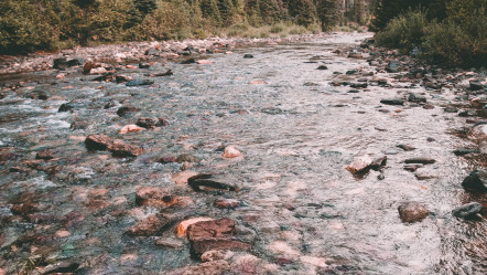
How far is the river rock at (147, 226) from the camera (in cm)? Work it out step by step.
Opposite edges: (131, 236), (170, 215)
Real size ~ 36.2 cm
Apparent size = sqrt((170 - 131)**2 + (236 - 215)**2) = 44 px
Focal length ~ 370 px
Depth = focal length * real size / apparent size = 370 * 36.2 / 44 = 304.4 cm
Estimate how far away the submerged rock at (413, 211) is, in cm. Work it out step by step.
Opposite edges: (398, 212), (429, 212)
Real size ~ 25.9 cm
Apparent size = 429 - 398 = 31 px
Depth = focal length * real size / apparent size = 370 * 25.9 / 31 = 309.1 cm
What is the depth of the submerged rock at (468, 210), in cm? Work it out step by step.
Opposite edges: (452, 210), (482, 210)
Real size ~ 24.3 cm
Apparent size = 482 - 452 = 30 px
Depth = focal length * real size / apparent size = 370 * 24.3 / 30 = 299.7 cm
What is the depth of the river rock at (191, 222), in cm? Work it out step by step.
Opposite edges: (176, 236), (208, 216)
Real size ~ 28.9 cm
Apparent size = sqrt((208 - 176)**2 + (236 - 216)**2) = 38 px
Depth = focal length * real size / apparent size = 370 * 28.9 / 38 = 281.4 cm
